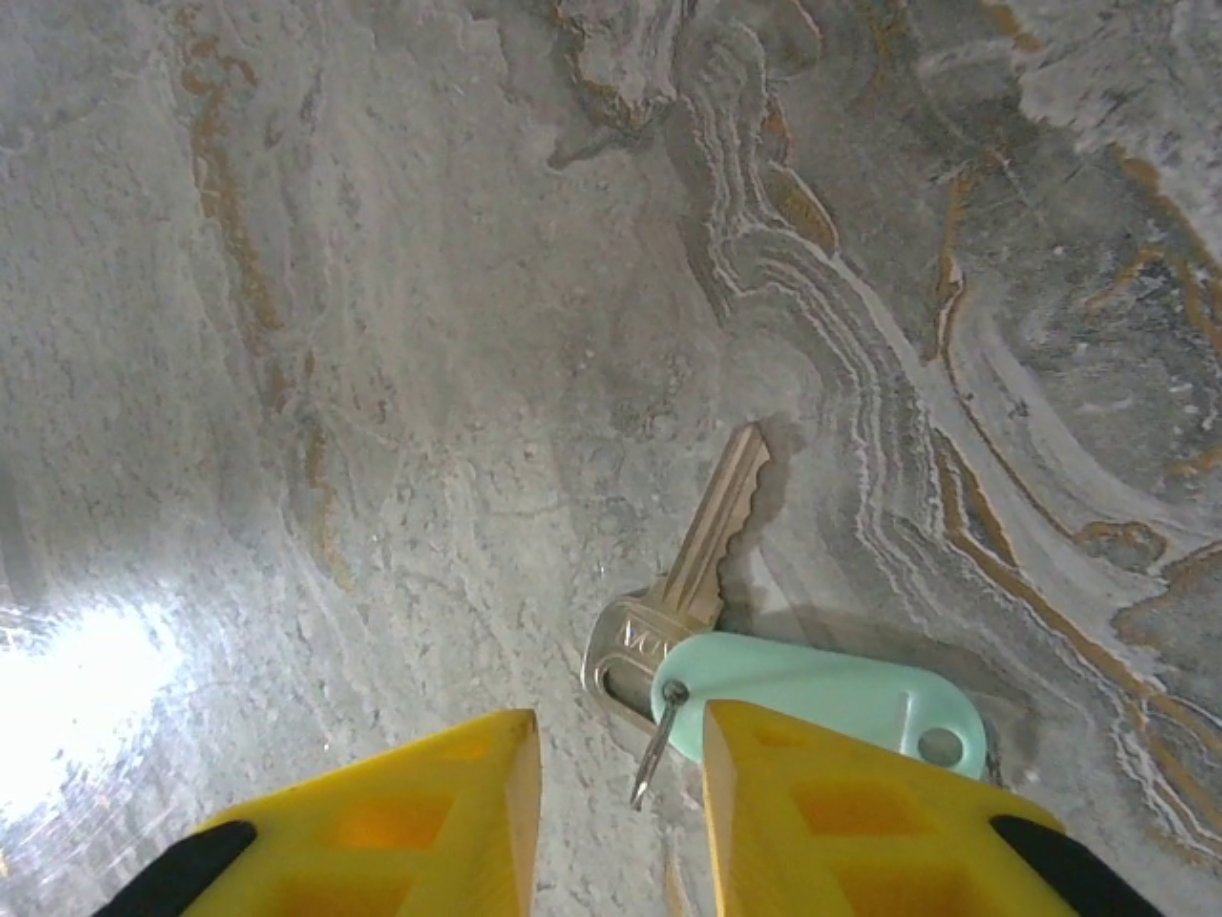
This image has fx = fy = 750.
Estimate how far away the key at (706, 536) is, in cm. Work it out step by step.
Real size ≈ 5.3 cm
Edge pixels: (605, 708), (763, 440)
Size in pixels = sqrt((763 - 605)^2 + (708 - 440)^2) = 311 px
Depth = focal length * real size / size in pixels = 750 * 5.3 / 311 = 12.8 cm
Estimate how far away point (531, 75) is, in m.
0.13
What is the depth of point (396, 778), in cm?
7.2
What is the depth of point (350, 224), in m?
0.14
